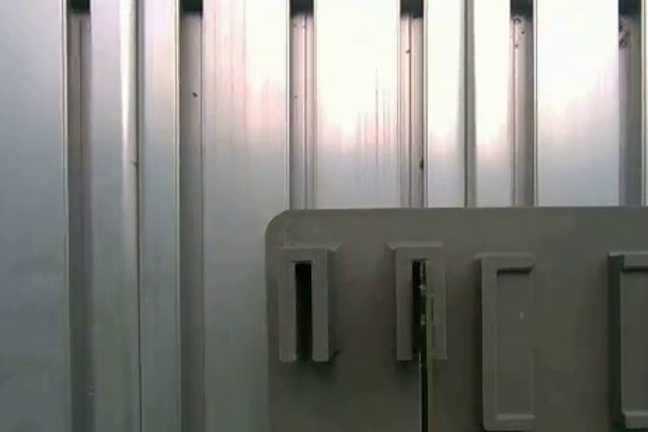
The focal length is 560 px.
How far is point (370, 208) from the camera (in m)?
0.199
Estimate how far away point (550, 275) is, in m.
0.193
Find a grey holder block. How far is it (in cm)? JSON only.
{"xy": [641, 277], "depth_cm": 18.6}
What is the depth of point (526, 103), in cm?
20.2
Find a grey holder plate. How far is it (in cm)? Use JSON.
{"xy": [638, 368], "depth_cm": 18.6}
